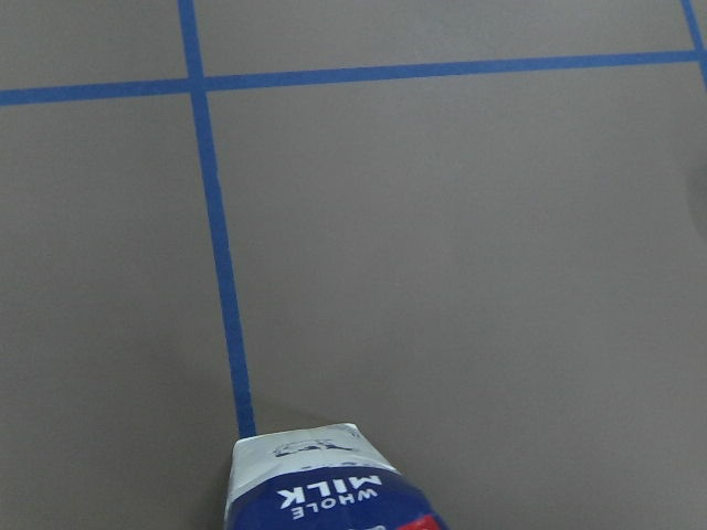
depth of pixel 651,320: 0.373 m
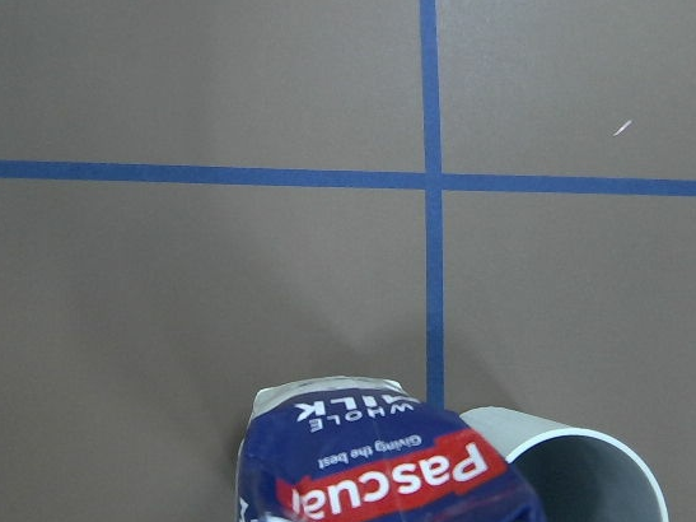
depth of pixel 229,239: 0.333 m
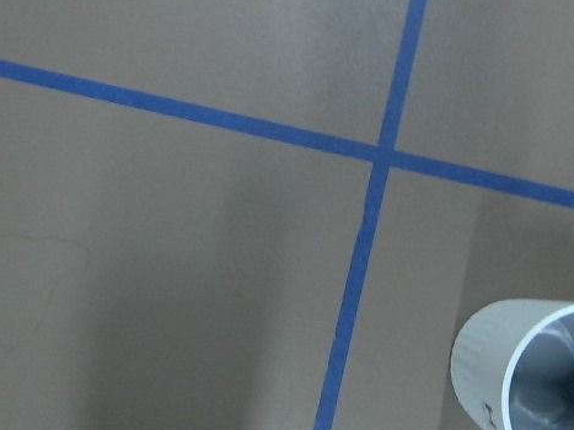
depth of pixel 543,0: 0.339 m
